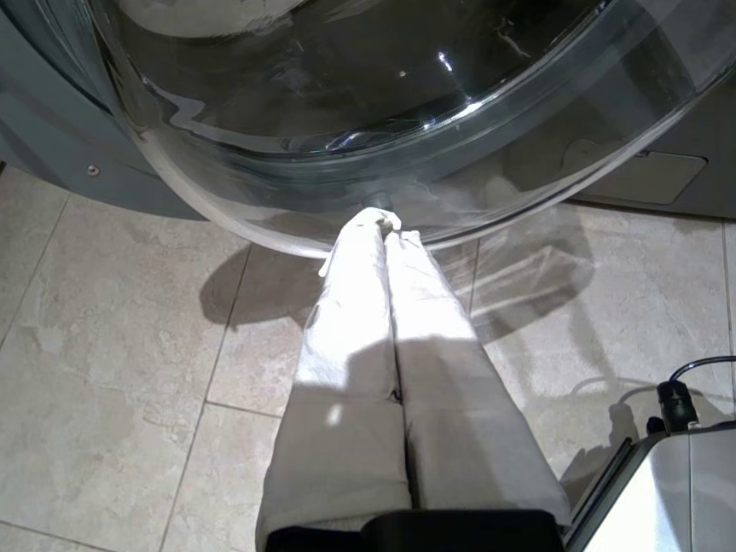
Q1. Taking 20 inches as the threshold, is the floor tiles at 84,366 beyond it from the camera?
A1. yep

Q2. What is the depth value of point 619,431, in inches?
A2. Estimated at 29.1 inches.

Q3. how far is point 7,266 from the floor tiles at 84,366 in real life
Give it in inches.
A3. Just about 9.8 inches.

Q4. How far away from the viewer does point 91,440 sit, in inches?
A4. Close to 30.8 inches.

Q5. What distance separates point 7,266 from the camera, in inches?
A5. It's roughly 35.5 inches from the lens.

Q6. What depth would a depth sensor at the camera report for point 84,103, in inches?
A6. It's 12.3 inches away.

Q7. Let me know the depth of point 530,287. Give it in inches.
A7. The depth is 32.6 inches.

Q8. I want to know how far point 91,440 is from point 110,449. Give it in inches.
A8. Approximately 1.3 inches.

